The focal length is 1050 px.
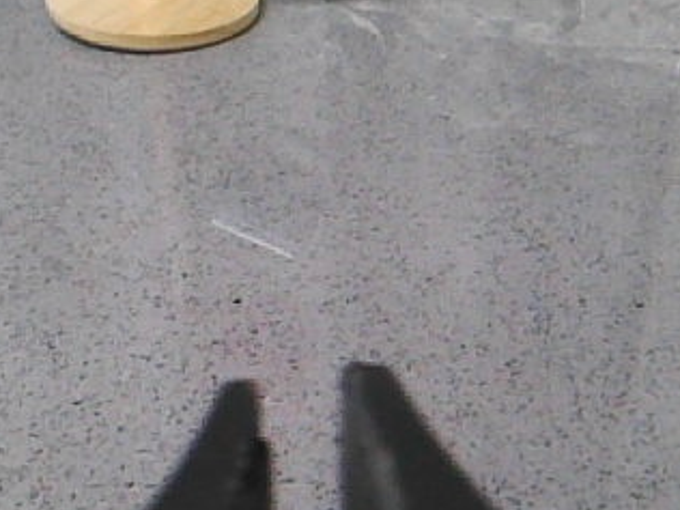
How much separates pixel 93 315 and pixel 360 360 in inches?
3.80

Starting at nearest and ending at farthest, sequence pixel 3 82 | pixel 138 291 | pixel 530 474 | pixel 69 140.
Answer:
pixel 530 474 < pixel 138 291 < pixel 69 140 < pixel 3 82

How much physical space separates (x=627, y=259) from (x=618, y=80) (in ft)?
0.545

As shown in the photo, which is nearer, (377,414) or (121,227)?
(377,414)

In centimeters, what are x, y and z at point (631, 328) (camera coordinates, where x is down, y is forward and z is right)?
(2.5, 37.4, 10.1)

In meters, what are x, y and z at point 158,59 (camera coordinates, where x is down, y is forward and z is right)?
(-0.105, 0.557, -0.098)

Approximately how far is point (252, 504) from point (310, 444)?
0.237 metres

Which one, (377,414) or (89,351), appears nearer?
(377,414)

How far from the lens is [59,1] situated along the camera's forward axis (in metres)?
0.587

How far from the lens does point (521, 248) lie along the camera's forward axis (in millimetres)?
413

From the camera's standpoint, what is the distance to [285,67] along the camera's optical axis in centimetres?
55.2

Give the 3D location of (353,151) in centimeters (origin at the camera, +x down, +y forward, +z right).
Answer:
(-4.7, 47.7, 0.6)

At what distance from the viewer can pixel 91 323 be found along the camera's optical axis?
370 millimetres

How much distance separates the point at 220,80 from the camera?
538mm

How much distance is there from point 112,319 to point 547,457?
0.155m

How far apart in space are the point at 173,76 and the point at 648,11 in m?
0.288

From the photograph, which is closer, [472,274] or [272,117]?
[472,274]

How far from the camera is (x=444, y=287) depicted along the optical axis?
0.392 meters

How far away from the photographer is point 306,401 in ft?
1.114

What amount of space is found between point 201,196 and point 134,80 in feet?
0.410

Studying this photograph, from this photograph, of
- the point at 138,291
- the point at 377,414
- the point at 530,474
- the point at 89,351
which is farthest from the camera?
the point at 138,291

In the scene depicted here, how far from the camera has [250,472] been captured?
0.307ft

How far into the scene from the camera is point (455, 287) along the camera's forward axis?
1.287 ft
